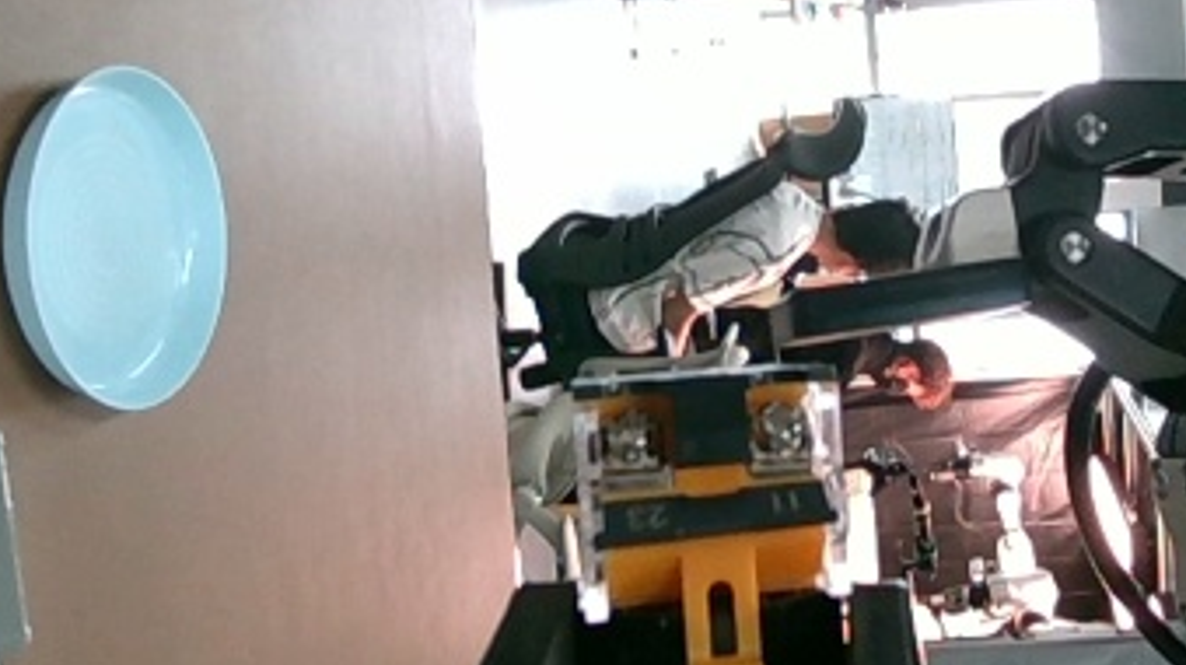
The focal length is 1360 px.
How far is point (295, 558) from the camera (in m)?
0.942
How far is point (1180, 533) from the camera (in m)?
0.193
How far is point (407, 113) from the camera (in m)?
1.217
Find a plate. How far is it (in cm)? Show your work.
Pixel: (113, 211)
Edges: (115, 68), (115, 407)
Size in pixels = 407 - 68 = 339 px
True size: about 18.4 cm
Distance = focal length * true size / size in pixels = 1360 * 18.4 / 339 = 73.8 cm
